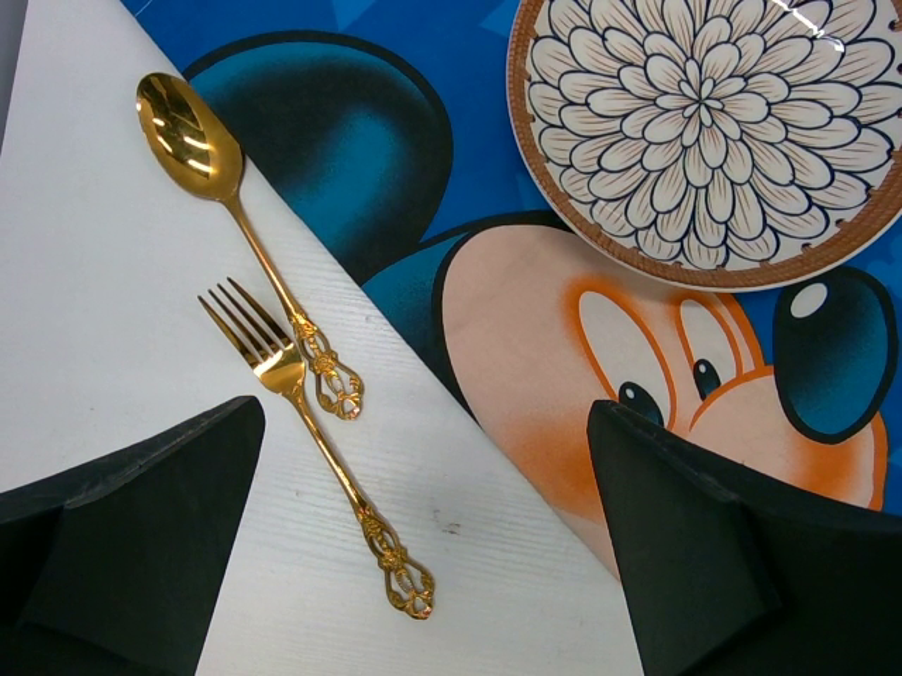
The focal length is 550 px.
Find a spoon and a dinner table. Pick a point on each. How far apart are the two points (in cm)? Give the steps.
Spoon: pixel (226, 183), depth ≈ 29.2 cm
Dinner table: pixel (99, 326), depth ≈ 30.1 cm
Gap across the image ≈ 10.6 cm
Depth gap = 30.1 - 29.2 = 0.9 cm
Straight-line distance = sqrt(gap across the image^2 + depth gap^2) = sqrt(10.6^2 + 0.9^2) = 10.6 cm
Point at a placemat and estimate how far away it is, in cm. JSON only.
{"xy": [423, 127], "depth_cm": 29.4}
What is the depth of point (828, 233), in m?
0.26
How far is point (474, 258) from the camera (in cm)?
29.0
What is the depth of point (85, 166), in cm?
30.4
